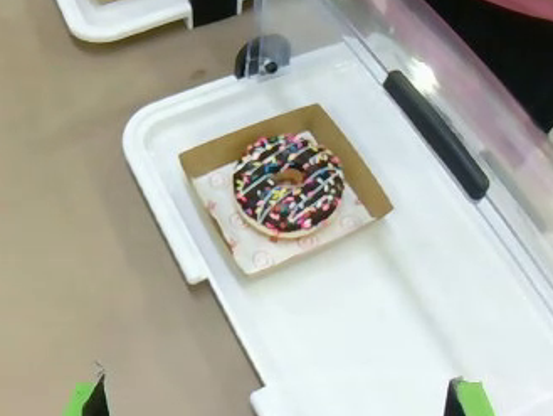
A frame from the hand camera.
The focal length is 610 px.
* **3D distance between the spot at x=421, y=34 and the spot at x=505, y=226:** 15.3 cm
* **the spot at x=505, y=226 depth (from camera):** 32.3 cm
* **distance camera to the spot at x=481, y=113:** 35.9 cm
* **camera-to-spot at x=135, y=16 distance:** 62.5 cm
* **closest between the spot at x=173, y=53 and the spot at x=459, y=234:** the spot at x=459, y=234
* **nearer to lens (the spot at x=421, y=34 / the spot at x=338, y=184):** the spot at x=421, y=34
